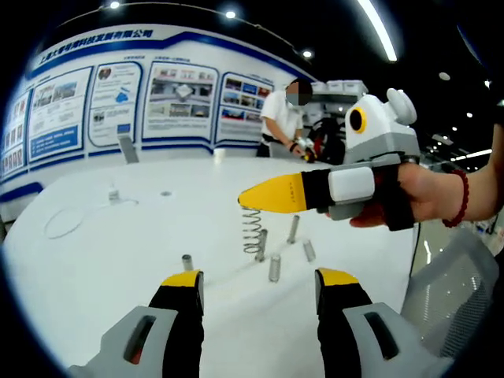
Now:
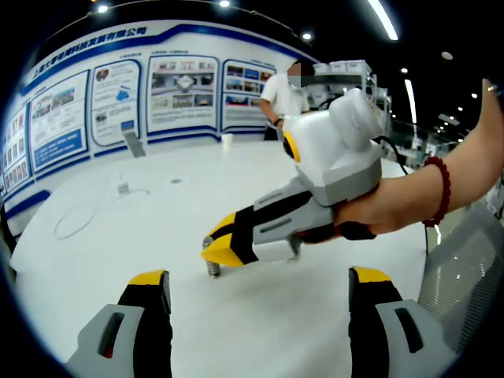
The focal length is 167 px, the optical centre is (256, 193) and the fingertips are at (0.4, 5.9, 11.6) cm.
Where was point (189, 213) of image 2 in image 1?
[176, 228]
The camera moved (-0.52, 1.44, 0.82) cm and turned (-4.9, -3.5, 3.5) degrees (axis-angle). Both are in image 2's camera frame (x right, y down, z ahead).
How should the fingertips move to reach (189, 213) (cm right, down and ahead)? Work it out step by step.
In image 1: (176, 228)
Lens distortion: small
With the camera's turn undone = (176, 228) rotated by (4.9, 3.5, -3.5) degrees = (191, 217)
Disparity in y = 217 - 213 = 4 px, too small to triangulate
Depth: about 31.9 cm
Right of the camera: about -13.6 cm
Down from the camera: about 4.1 cm
From the fingertips = (right, down, depth) - fingertips = (-13.6, 4.1, 31.9) - (0.4, 5.9, 11.6) = (-14.0, -1.8, 20.3) cm
Between the fingers? no
